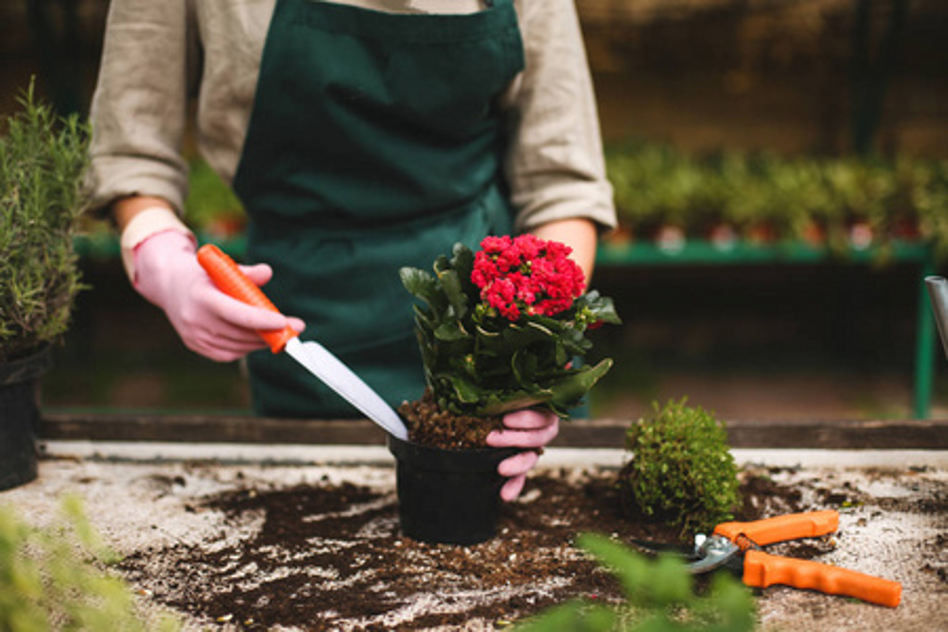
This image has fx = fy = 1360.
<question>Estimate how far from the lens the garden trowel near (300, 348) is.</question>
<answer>1109 millimetres.</answer>
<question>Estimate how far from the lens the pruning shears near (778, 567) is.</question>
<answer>987 millimetres.</answer>
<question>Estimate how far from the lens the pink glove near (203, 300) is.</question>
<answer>1155 millimetres.</answer>
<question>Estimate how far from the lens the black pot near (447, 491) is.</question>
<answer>1070 millimetres.</answer>
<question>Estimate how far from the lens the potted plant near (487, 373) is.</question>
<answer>1049 millimetres.</answer>
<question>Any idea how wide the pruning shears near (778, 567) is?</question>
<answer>I'd estimate 51 millimetres.</answer>
